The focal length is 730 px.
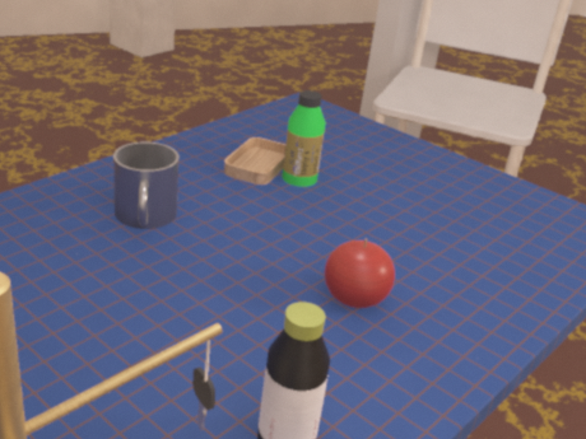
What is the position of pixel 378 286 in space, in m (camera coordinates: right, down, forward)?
(0.087, 0.069, 0.764)

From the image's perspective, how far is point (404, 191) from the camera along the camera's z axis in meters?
1.043

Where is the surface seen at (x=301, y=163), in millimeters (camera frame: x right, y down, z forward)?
(10, -77, 1003)

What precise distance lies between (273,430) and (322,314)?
0.111 metres

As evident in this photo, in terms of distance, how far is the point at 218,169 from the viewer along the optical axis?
103.8cm

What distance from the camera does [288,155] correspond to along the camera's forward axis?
100.8 centimetres

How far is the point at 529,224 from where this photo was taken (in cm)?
100.1

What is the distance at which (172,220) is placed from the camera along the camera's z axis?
905mm

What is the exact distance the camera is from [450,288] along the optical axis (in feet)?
2.796

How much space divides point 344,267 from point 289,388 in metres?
0.221

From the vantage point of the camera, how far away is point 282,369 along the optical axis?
56.0 centimetres

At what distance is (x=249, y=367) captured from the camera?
69.8cm

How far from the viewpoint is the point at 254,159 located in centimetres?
107.1

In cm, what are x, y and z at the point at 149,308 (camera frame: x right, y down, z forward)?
(-15.0, 9.3, 75.4)
